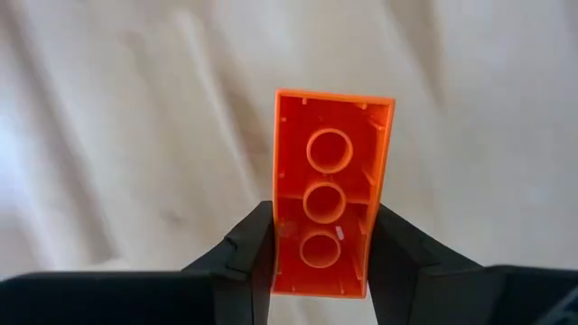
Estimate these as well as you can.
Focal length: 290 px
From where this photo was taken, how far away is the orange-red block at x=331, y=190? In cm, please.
8.9 cm
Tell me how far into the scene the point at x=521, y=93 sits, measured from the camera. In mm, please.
153 mm
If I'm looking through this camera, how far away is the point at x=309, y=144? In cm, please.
8.1 cm
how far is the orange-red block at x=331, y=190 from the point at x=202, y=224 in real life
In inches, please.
4.1 in
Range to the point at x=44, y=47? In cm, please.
15.7 cm
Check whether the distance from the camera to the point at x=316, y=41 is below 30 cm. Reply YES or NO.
YES
